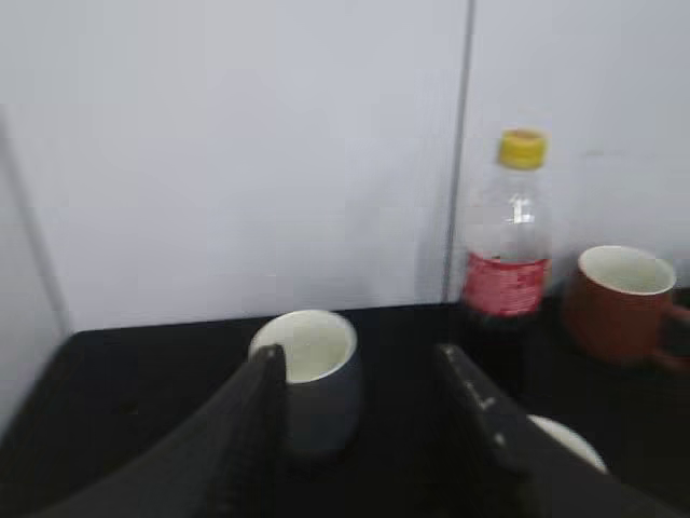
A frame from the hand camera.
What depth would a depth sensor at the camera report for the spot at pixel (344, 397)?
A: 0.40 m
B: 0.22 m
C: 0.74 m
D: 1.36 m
A: 0.40 m
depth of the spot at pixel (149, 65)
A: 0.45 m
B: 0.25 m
A: 0.45 m
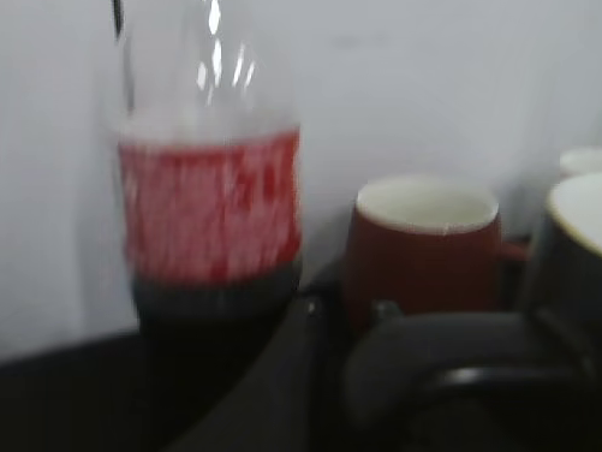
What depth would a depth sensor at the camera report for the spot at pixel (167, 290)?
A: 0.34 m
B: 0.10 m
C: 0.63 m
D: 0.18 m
D: 0.18 m
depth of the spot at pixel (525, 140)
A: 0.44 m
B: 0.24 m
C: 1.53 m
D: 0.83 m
A: 0.44 m
